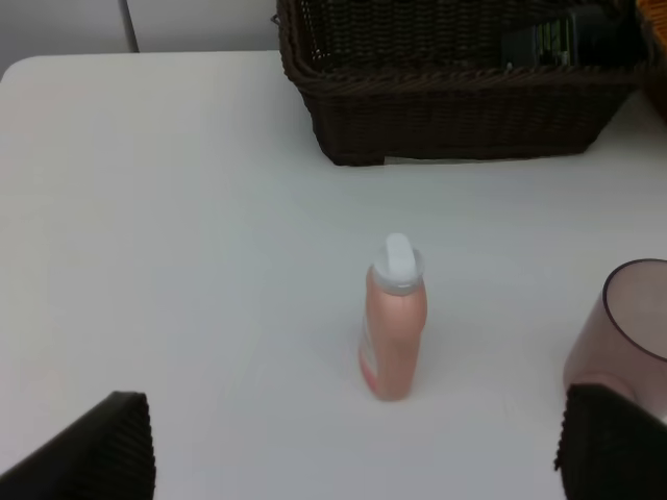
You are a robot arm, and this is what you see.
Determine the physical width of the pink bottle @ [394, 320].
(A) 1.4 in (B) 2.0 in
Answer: A
